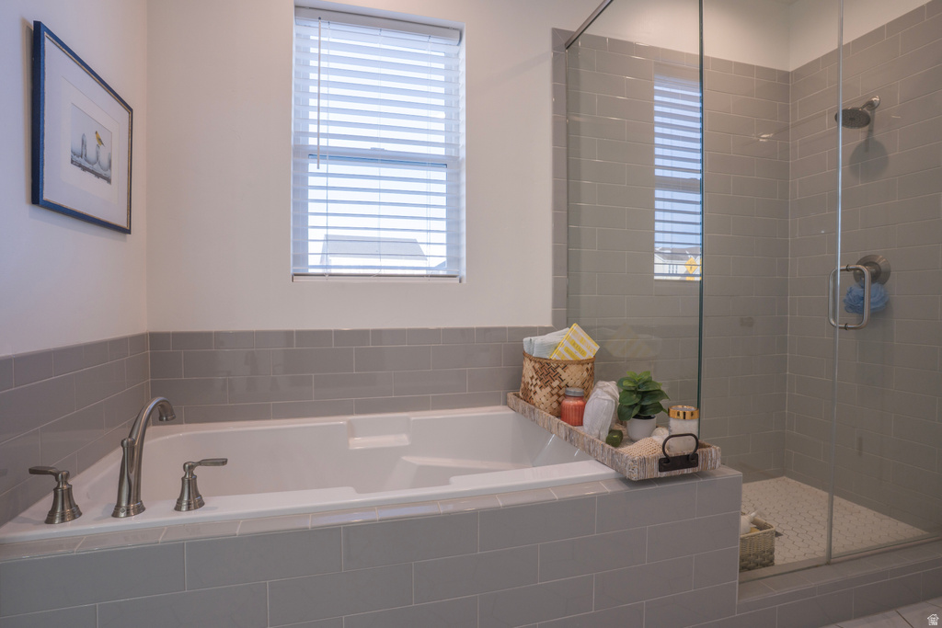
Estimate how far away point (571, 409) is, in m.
1.565
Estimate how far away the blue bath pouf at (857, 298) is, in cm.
194.4
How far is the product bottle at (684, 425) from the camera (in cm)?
131.8
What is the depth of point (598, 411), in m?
1.446
